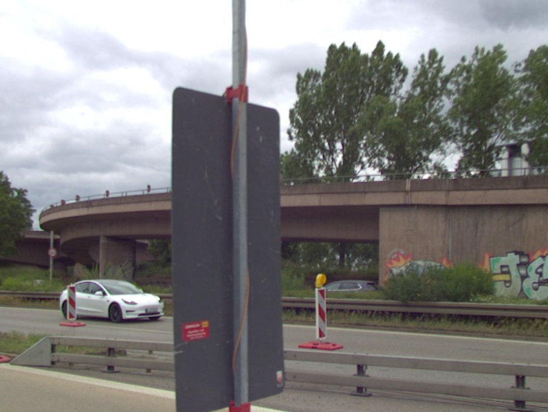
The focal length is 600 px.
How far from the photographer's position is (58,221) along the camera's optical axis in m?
60.0

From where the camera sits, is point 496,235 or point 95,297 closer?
point 95,297

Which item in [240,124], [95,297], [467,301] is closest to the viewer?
[240,124]

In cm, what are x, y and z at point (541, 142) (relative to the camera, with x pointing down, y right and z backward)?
(-379, 1684, -4016)

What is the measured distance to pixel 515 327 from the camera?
15.0m

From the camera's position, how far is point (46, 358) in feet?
31.4

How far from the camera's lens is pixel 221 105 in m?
2.25

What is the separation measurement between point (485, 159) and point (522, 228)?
68.0 feet

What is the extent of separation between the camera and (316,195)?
33.9 m

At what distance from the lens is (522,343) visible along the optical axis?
13612mm

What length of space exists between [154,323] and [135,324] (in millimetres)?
707

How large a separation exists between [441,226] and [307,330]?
48.3 ft

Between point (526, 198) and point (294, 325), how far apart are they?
13.8m

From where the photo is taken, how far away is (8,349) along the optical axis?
10658 mm

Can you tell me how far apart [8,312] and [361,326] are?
17407 millimetres

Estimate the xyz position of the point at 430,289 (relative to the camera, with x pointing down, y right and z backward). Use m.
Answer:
(2.22, 4.23, -16.63)

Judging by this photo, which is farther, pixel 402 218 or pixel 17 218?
pixel 17 218

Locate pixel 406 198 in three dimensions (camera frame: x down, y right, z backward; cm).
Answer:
(-31, 646, -3050)

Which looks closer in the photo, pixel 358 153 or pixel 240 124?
pixel 240 124

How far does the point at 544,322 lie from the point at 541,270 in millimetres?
12679

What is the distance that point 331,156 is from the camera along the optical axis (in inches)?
2119

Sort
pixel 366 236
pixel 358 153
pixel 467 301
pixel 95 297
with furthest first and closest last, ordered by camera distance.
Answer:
pixel 358 153 > pixel 366 236 > pixel 95 297 > pixel 467 301

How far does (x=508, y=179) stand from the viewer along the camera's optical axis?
27.5m
